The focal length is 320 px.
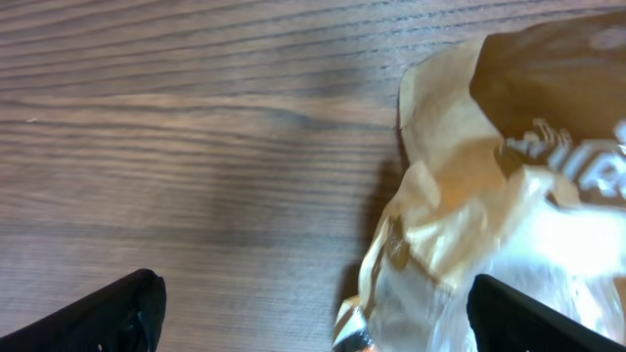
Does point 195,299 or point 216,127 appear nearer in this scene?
point 216,127

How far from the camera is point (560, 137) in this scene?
0.268ft

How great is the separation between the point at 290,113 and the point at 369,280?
0.295 ft

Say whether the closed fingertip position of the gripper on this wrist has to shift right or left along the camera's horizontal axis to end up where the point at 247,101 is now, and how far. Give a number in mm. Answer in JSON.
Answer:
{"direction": "left", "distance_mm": 32}

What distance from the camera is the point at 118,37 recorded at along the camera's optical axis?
0.156 meters

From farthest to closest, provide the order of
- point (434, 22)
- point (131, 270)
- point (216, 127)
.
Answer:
point (131, 270), point (216, 127), point (434, 22)

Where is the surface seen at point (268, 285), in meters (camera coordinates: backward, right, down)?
(-0.185, -0.026, 0.063)

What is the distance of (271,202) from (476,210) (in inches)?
4.05

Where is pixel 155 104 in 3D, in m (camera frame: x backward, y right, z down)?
(-0.163, -0.082, -0.037)

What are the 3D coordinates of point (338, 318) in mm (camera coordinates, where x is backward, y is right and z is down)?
(-174, 14, 78)

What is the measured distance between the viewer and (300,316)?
18.8 centimetres

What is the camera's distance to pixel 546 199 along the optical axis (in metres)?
0.091

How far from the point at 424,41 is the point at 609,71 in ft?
0.263

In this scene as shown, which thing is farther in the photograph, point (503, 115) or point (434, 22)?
point (434, 22)

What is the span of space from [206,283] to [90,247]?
0.073 metres

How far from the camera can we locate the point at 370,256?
0.483 feet

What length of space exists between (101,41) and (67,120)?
4.7 centimetres

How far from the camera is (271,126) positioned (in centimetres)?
16.1

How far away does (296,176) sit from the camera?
167 millimetres

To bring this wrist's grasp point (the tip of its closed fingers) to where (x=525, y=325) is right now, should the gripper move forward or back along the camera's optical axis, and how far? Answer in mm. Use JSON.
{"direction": "back", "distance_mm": 24}

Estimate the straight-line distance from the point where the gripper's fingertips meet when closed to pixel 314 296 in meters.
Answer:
0.096

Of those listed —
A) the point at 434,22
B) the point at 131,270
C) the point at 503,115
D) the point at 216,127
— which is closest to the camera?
the point at 503,115

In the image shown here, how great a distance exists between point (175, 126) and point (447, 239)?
13.9 cm

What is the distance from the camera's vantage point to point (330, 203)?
169 millimetres

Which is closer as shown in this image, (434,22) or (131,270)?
(434,22)

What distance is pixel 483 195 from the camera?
102 millimetres

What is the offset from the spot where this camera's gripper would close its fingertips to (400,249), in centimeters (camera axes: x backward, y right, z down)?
(-2.6, 3.4, -0.6)
